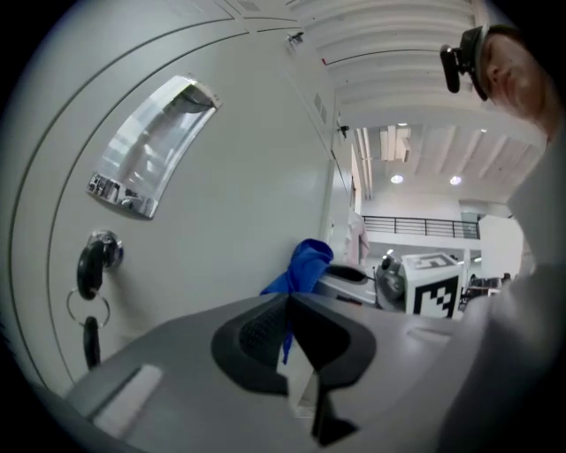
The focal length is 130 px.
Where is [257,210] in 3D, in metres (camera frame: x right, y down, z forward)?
(-0.025, -0.016, 0.127)

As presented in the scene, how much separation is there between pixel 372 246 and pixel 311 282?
21.334ft

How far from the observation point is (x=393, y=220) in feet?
15.56

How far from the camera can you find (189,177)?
7.5 cm

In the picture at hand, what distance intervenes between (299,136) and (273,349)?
9.89 inches

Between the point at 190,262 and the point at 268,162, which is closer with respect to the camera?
the point at 190,262

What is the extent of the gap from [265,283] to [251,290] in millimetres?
21

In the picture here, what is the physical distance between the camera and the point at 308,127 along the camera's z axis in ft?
0.66

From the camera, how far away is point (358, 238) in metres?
1.14

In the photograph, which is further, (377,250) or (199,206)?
(377,250)

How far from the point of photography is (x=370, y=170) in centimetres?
428.9

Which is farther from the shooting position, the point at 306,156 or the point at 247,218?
the point at 306,156

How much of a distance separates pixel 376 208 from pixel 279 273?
6499mm

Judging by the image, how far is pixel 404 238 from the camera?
4.39m

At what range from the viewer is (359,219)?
1.15 meters

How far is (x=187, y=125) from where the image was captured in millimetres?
66

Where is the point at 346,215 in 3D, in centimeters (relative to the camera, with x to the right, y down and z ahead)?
(22.8, -4.2, 46.2)

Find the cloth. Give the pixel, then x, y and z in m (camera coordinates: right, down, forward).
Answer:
[302,264], at (0.021, 0.044, 0.151)
